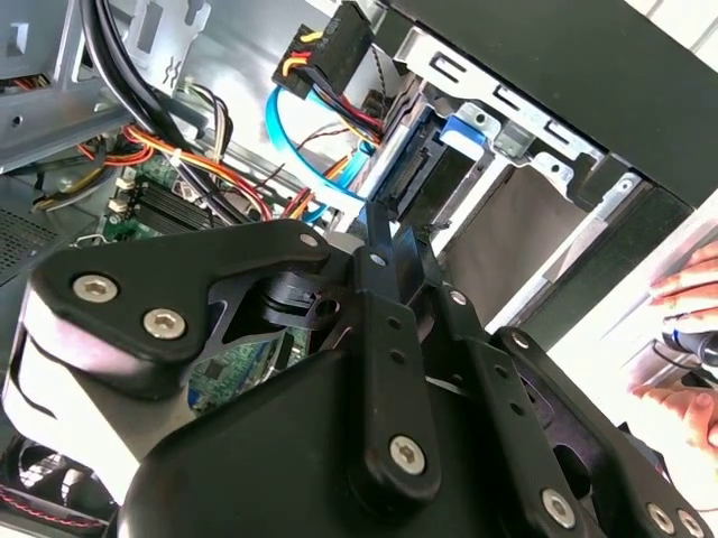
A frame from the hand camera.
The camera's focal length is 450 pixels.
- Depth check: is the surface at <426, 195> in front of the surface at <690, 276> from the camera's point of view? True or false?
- true
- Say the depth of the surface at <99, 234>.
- 35.4 cm
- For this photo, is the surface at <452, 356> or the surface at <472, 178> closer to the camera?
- the surface at <452, 356>
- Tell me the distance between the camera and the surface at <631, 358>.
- 40.6 cm
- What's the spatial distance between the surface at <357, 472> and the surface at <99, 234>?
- 36.2 cm
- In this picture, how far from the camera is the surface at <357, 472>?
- 6.2 cm
